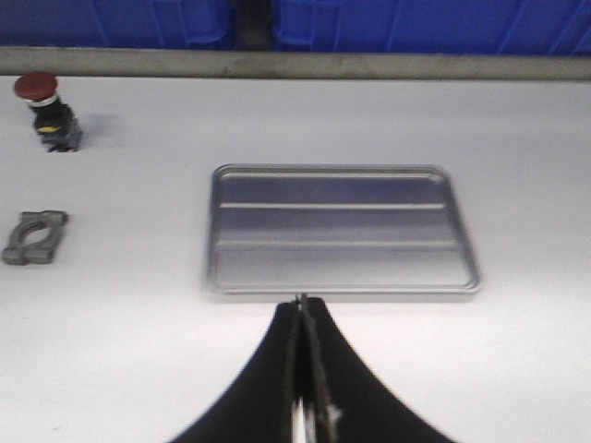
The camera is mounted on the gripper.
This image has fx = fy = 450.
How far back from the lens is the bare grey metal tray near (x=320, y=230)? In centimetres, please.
Roughly 42.0 cm.

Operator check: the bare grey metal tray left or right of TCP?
Right, I think.

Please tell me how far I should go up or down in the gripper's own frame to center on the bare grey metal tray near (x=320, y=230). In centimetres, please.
It's 9.3 cm down in the gripper's frame.

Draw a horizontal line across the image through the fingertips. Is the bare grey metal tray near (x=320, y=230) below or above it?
In the image, the bare grey metal tray near (x=320, y=230) is above the fingertips.

